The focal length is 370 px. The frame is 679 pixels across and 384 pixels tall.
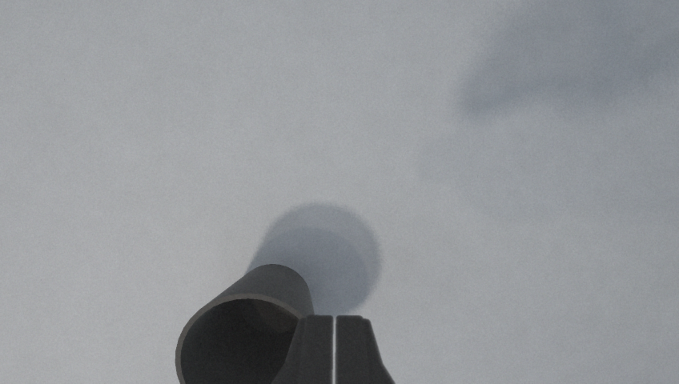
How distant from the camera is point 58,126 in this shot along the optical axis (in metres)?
0.265

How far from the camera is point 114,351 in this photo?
11.49 inches

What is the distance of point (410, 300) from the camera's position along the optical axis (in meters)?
0.288

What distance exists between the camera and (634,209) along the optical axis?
279mm

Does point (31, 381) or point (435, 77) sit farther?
point (31, 381)

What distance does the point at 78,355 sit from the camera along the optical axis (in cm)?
29.2

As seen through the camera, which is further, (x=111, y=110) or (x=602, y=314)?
(x=602, y=314)

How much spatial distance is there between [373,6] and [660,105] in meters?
0.219

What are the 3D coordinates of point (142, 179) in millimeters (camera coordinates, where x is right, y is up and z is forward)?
(-145, 9, 271)

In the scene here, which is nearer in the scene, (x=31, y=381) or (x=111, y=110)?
(x=111, y=110)

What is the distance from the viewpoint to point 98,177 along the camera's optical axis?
0.271 meters

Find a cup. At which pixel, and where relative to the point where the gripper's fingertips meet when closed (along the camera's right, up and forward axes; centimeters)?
(244, 330), offset (-6.9, -5.7, 16.3)

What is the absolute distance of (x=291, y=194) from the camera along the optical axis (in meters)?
0.274

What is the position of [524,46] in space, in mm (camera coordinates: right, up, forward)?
(130, 102, 260)

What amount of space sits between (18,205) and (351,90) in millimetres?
258

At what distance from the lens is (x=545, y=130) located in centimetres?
26.9

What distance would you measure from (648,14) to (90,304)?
458 mm

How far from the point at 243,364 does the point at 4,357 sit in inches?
7.98
